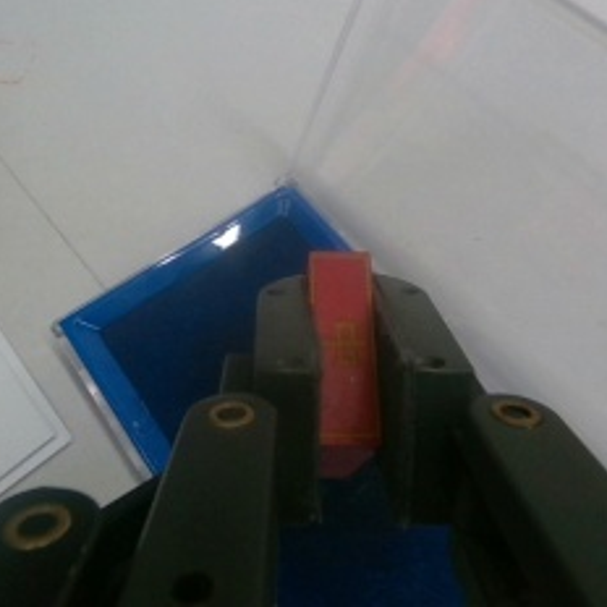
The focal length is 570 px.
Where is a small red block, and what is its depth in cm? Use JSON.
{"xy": [341, 359], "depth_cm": 9.3}
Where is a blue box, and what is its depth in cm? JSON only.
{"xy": [179, 325], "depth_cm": 16.2}
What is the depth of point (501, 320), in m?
0.178
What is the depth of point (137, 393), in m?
0.152
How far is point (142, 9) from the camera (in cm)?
25.0
